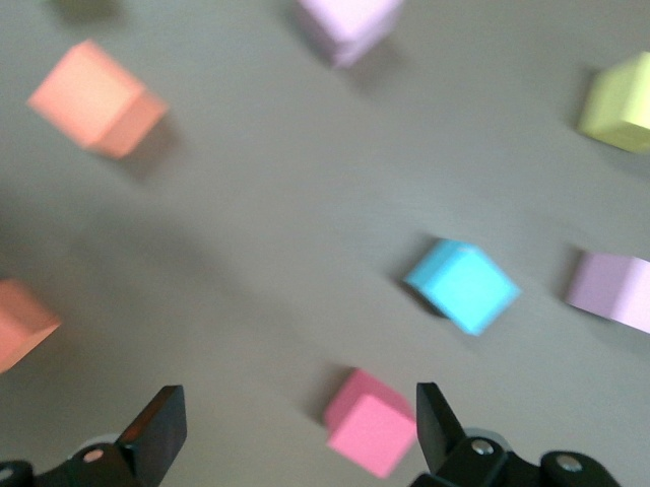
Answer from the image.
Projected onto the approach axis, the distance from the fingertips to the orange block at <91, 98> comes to 0.172 m.
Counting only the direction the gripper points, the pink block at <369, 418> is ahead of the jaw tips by 0.169 m.
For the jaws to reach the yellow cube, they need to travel 0.282 m right, 0.160 m up and 0.215 m forward.
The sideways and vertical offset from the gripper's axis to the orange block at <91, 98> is 0.178 m left and 0.159 m up.
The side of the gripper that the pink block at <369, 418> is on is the right.
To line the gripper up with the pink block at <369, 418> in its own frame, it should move 0.049 m right and 0.114 m down.
